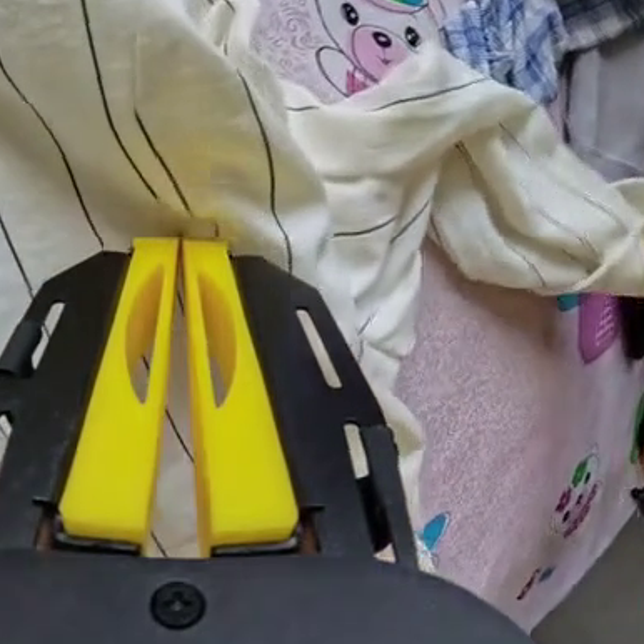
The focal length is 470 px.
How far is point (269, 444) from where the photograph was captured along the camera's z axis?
77 mm

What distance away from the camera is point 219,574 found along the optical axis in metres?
0.054

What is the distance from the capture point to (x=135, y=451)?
70 millimetres

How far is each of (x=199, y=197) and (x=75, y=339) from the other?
67mm

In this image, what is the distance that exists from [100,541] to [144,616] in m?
0.017

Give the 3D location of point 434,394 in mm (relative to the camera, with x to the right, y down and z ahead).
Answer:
(65, 42, 273)

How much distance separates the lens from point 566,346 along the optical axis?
37.6 centimetres

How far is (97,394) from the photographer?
0.244ft

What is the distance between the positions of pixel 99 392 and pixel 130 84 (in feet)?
0.279

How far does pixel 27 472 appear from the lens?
0.060 meters

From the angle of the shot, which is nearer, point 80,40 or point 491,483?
point 80,40

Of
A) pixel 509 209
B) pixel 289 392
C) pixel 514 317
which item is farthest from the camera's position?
pixel 514 317

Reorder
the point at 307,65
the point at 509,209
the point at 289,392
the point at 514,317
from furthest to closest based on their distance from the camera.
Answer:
1. the point at 514,317
2. the point at 509,209
3. the point at 307,65
4. the point at 289,392

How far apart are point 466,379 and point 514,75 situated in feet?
0.603

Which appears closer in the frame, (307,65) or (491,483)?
(307,65)

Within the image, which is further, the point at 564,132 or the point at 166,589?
the point at 564,132

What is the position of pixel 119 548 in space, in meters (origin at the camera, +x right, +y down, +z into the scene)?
(-0.027, 0.034, 0.061)

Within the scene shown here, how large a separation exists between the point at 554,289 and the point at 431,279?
92mm

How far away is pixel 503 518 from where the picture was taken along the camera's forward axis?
37.0 centimetres

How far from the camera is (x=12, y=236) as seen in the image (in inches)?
4.75

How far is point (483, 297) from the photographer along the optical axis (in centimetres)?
28.6

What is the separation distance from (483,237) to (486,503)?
0.677 feet

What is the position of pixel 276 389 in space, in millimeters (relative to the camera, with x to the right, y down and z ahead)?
(-8, 12, 85)
